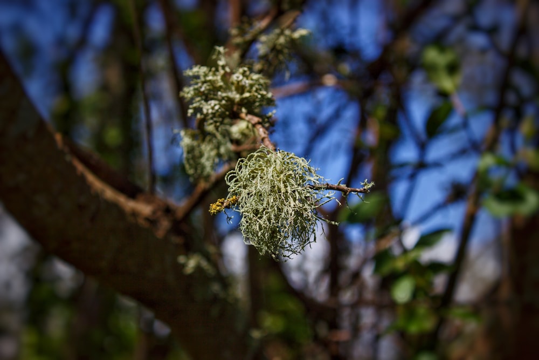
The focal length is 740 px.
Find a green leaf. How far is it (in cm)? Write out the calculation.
Pixel: (442, 67)
Edge pixels: (432, 45), (453, 92)
Apparent size = √((453 − 432)² + (92 − 45)²) = 51 px
Real size ≈ 4.7 cm
Distance from the camera = focal length × real size ÷ apparent size = 740 × 4.7 ÷ 51 = 68.2 cm
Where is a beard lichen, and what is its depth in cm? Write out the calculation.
Pixel: (221, 113)
Edge pixels: (193, 180), (242, 66)
Apparent size = √((242 − 193)² + (180 − 66)²) = 124 px
Real size ≈ 6.1 cm
Distance from the camera = focal length × real size ÷ apparent size = 740 × 6.1 ÷ 124 = 36.4 cm
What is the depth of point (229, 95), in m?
0.35
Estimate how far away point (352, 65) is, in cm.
72.2
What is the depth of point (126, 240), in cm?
44.2
